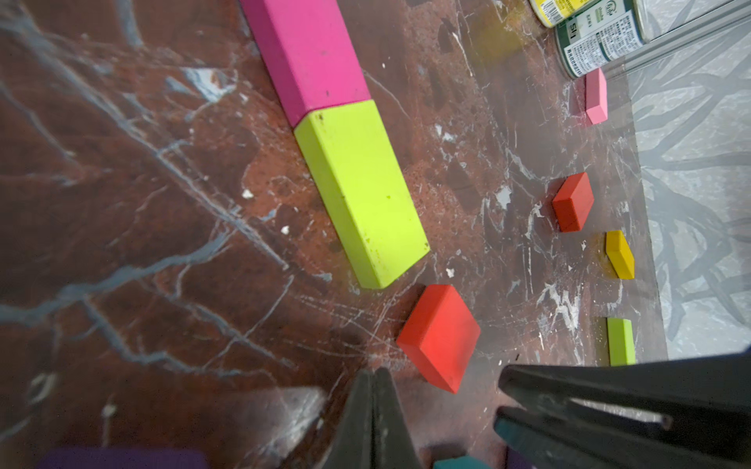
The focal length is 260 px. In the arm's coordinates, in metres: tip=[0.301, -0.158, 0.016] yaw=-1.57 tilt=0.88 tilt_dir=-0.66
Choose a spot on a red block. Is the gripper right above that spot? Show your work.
Red block: pixel (439, 334)
Spot straight below the gripper: (364, 378)
Offset right in the picture ≈ 0.026 m
Offset up in the picture ≈ 0.014 m
Picture right, in the arm's axes = (cos(yaw), sin(yaw)) = (cos(-1.57), sin(-1.57)) = (0.001, -1.000)
Picture up, in the arm's axes = (-sin(yaw), cos(yaw)) = (1.000, 0.001)
Move = offset right × picture right + offset up × picture up = 0.026 × (0.001, -1.000) + 0.014 × (1.000, 0.001) = (0.014, -0.026) m
Target = tip + move = (0.301, -0.158) + (0.014, -0.026) = (0.315, -0.184) m
Length of the move = √(0.014² + (-0.026)²) = 0.030 m
Lined up (within 0.02 m)? 0.030 ≥ 0.02, so no
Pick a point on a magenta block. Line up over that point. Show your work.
Magenta block: pixel (303, 43)
Spot straight below the gripper: (364, 378)
Offset right in the picture ≈ -0.037 m
Offset up in the picture ≈ 0.103 m
Picture right, in the arm's axes = (cos(yaw), sin(yaw)) = (cos(-1.57), sin(-1.57)) = (0.001, -1.000)
Picture up, in the arm's axes = (-sin(yaw), cos(yaw)) = (1.000, 0.001)
Move = offset right × picture right + offset up × picture up = -0.037 × (0.001, -1.000) + 0.103 × (1.000, 0.001) = (0.103, 0.037) m
Target = tip + move = (0.301, -0.158) + (0.103, 0.037) = (0.404, -0.121) m
Length of the move = √(0.103² + 0.037²) = 0.109 m
Already lined up (within 0.02 m)? 0.109 ≥ 0.02, so no
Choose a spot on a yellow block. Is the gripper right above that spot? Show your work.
Yellow block: pixel (616, 246)
Spot straight below the gripper: (364, 378)
Offset right in the picture ≈ 0.348 m
Offset up in the picture ≈ 0.074 m
Picture right, in the arm's axes = (cos(yaw), sin(yaw)) = (cos(-1.57), sin(-1.57)) = (0.001, -1.000)
Picture up, in the arm's axes = (-sin(yaw), cos(yaw)) = (1.000, 0.001)
Move = offset right × picture right + offset up × picture up = 0.348 × (0.001, -1.000) + 0.074 × (1.000, 0.001) = (0.074, -0.348) m
Target = tip + move = (0.301, -0.158) + (0.074, -0.348) = (0.375, -0.506) m
Length of the move = √(0.074² + (-0.348)²) = 0.356 m
Lined up (within 0.02 m)? 0.356 ≥ 0.02, so no
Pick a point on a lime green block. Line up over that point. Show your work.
Lime green block: pixel (342, 139)
Spot straight below the gripper: (364, 378)
Offset right in the picture ≈ -0.021 m
Offset up in the picture ≈ 0.077 m
Picture right, in the arm's axes = (cos(yaw), sin(yaw)) = (cos(-1.57), sin(-1.57)) = (0.001, -1.000)
Picture up, in the arm's axes = (-sin(yaw), cos(yaw)) = (1.000, 0.001)
Move = offset right × picture right + offset up × picture up = -0.021 × (0.001, -1.000) + 0.077 × (1.000, 0.001) = (0.077, 0.021) m
Target = tip + move = (0.301, -0.158) + (0.077, 0.021) = (0.378, -0.137) m
Length of the move = √(0.077² + 0.021²) = 0.080 m
Already lined up (within 0.02 m)? 0.080 ≥ 0.02, so no
